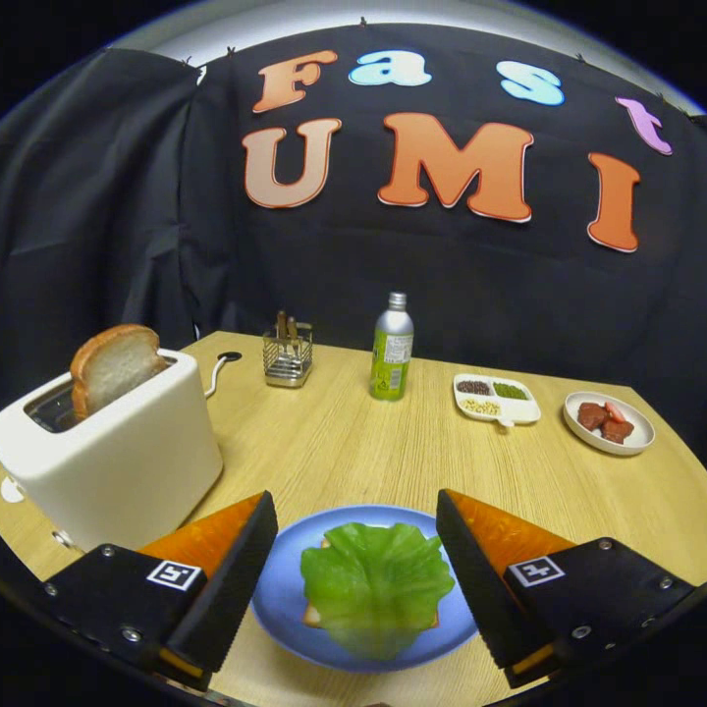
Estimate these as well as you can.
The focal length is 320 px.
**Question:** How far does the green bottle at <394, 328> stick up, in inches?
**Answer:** 7.7 in

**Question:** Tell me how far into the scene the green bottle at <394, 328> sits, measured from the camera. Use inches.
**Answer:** 20.2 in

